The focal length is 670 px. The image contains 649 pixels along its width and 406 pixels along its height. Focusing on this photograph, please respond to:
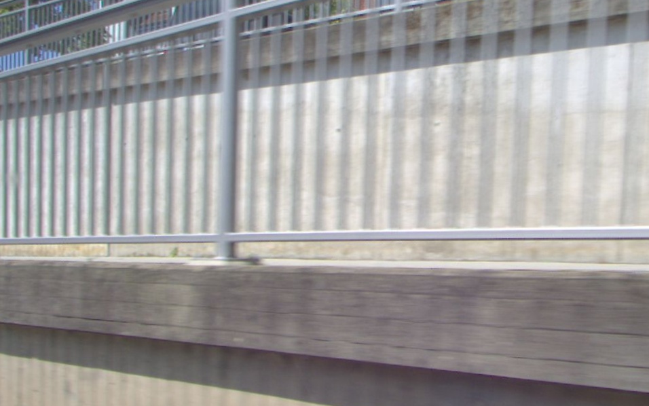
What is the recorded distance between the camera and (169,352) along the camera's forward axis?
334 centimetres

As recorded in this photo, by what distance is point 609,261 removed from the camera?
5410mm

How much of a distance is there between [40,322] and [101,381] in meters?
0.49

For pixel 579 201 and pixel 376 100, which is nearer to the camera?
pixel 376 100

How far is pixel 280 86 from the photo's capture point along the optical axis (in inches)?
120

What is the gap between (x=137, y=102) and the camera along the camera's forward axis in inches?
145

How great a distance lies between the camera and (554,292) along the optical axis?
2.00 metres

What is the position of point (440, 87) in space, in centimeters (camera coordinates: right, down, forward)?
(49, -46, 281)

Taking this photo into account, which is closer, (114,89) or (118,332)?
(118,332)

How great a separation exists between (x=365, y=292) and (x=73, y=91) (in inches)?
98.4

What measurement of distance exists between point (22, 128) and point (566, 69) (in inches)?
134

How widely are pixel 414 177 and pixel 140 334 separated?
13.0ft

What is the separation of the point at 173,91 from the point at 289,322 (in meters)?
1.38

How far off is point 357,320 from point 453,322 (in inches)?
16.2

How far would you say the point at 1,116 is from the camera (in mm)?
4682

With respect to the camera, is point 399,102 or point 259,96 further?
point 259,96

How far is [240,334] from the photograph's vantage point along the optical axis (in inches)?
113

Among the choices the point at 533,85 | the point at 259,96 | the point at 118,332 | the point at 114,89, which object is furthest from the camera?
the point at 114,89

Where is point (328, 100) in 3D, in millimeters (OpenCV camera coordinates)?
(29, -407, 2879)

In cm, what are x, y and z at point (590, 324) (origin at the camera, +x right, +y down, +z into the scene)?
(81, 35, 192)

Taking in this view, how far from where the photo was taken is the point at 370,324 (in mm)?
2460

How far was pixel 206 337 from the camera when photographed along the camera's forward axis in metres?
2.99

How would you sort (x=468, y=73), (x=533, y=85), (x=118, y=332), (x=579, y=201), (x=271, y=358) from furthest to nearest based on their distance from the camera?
(x=579, y=201), (x=118, y=332), (x=271, y=358), (x=468, y=73), (x=533, y=85)
